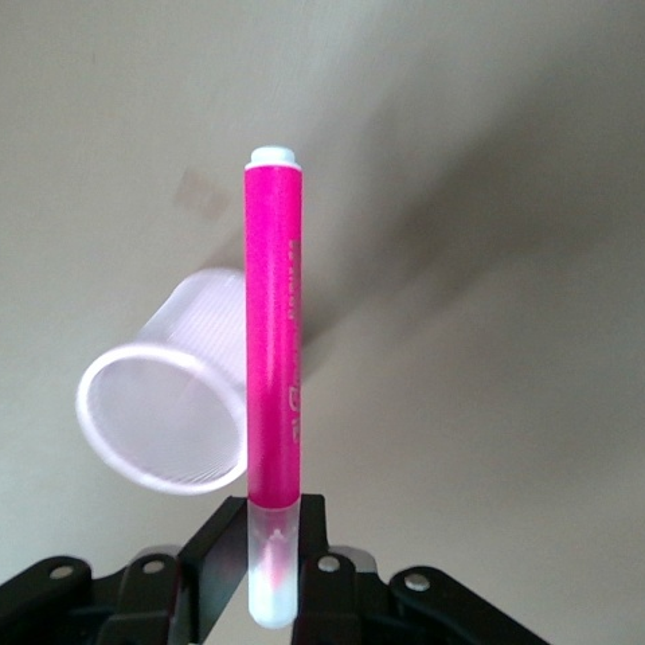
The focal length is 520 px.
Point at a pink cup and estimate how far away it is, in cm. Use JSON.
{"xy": [168, 405], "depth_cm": 30.2}
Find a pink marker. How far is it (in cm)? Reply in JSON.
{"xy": [272, 390], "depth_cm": 13.9}
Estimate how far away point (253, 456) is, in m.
0.145
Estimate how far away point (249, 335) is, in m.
0.141
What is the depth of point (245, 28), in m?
0.234
